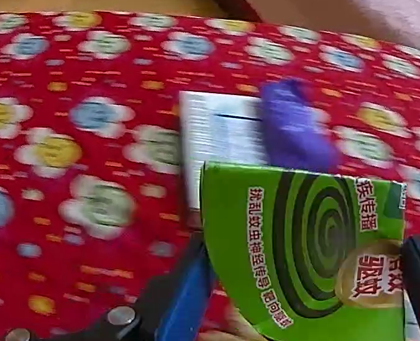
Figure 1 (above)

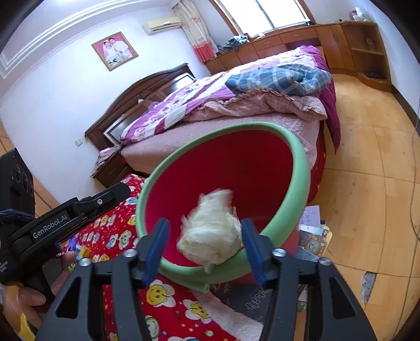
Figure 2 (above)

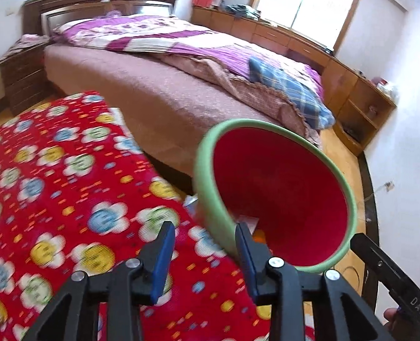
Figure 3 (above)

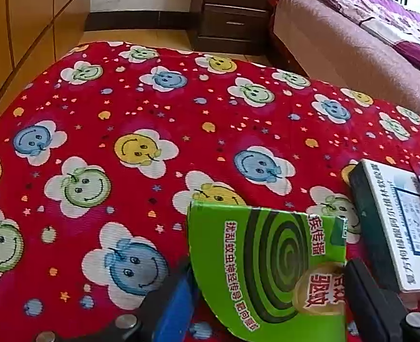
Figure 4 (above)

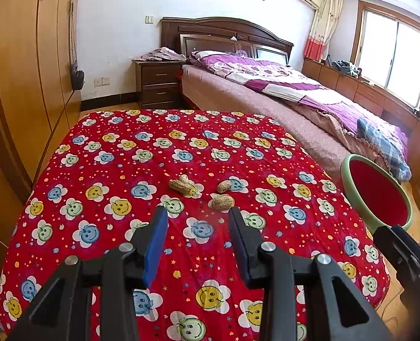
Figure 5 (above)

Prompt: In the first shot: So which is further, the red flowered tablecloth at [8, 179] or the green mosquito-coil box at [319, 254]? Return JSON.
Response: {"value": "red flowered tablecloth"}

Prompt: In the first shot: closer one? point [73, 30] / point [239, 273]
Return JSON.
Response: {"value": "point [239, 273]"}

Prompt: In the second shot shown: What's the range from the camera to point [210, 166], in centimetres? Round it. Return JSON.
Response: {"value_cm": 32}

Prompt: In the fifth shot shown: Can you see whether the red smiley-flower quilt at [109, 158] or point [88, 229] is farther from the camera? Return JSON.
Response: {"value": "red smiley-flower quilt at [109, 158]"}

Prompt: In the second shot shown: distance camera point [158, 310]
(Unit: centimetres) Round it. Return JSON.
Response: {"value_cm": 12}

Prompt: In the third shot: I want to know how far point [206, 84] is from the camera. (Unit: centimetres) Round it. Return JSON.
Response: {"value_cm": 67}

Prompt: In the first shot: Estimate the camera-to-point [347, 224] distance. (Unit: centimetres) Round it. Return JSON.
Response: {"value_cm": 10}

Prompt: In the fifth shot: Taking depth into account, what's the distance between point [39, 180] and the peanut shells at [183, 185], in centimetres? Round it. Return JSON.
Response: {"value_cm": 26}

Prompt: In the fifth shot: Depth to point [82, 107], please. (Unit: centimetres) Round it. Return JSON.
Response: {"value_cm": 164}

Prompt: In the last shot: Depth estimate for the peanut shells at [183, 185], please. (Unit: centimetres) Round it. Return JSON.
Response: {"value_cm": 27}

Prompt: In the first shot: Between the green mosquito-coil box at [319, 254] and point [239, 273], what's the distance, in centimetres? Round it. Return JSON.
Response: {"value_cm": 2}

